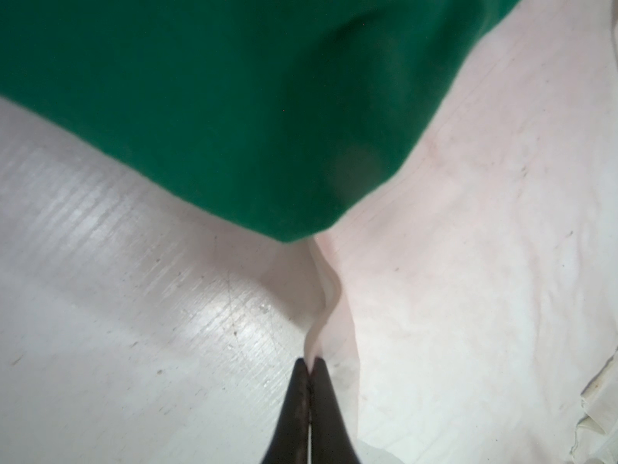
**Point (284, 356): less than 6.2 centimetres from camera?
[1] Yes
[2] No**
[2]

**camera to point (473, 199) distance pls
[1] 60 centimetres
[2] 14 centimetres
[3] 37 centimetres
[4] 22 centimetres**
[2]

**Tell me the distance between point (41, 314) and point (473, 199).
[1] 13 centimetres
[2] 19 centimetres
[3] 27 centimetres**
[2]

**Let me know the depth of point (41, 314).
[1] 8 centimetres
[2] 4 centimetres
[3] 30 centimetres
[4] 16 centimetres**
[1]

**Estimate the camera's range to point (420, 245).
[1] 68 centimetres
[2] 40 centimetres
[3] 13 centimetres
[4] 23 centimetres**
[3]

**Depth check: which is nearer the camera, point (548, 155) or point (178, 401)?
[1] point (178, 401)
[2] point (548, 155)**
[1]

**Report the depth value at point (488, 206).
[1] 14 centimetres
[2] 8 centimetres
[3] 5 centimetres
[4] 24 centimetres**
[1]

